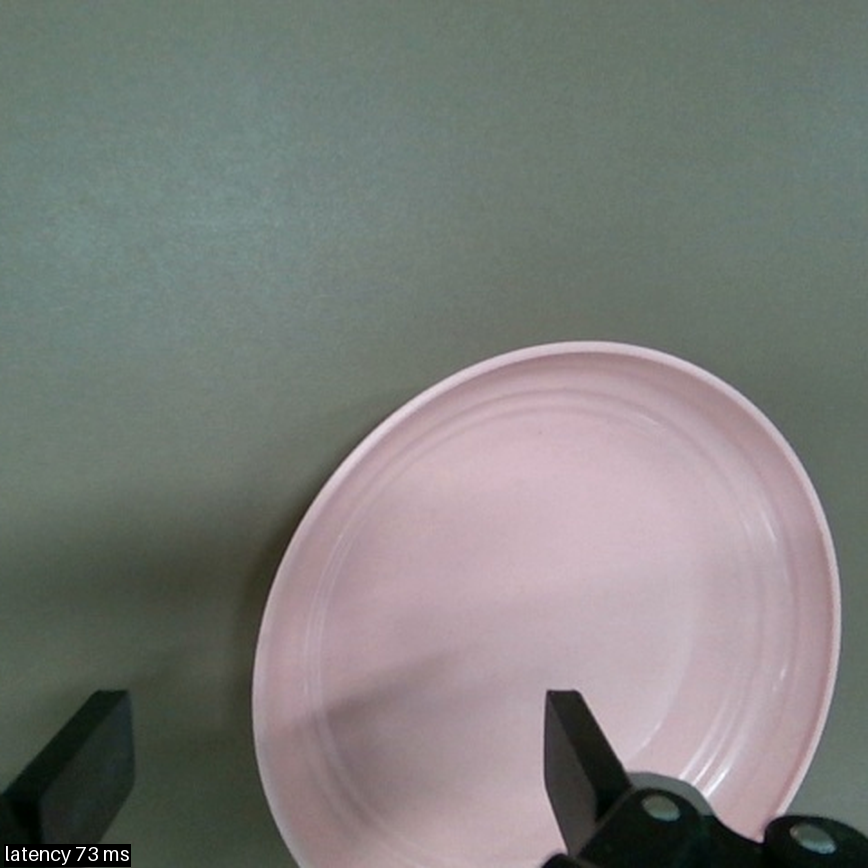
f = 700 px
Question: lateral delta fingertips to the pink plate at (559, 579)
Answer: With respect to the gripper tips, the lateral displacement of the pink plate at (559, 579) is 6.9 centimetres right.

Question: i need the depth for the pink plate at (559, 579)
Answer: The pink plate at (559, 579) lies at roughly 23.3 centimetres from the camera.

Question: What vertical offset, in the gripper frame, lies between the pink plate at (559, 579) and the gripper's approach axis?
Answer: Looking through the wrist camera, the vertical separation between the gripper's forward line and the pink plate at (559, 579) is 1.0 centimetres up.

